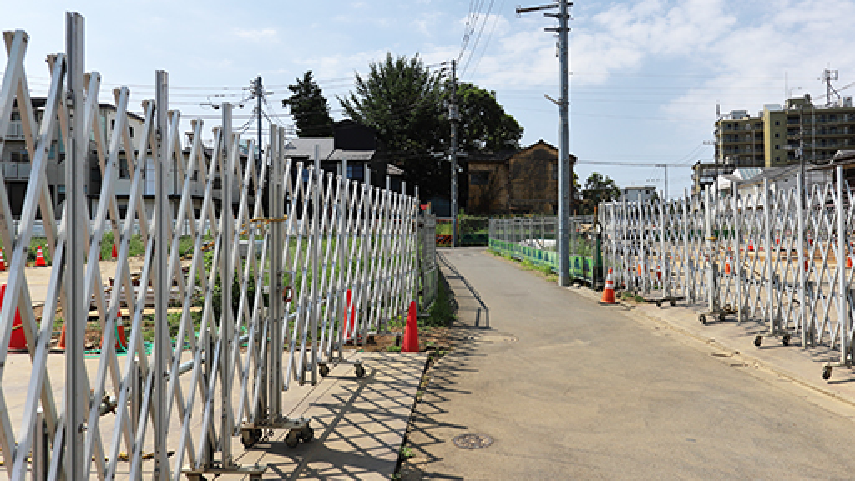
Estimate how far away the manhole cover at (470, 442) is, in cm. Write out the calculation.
Endpoints: (452, 440), (493, 440)
Real span ≈ 36.2 cm
Span in pixels = 493 − 452 = 41 px
Focal length ≈ 610 px
Depth = focal length × real span ÷ span in pixels = 610 × 36.2 ÷ 41 = 538.6 cm
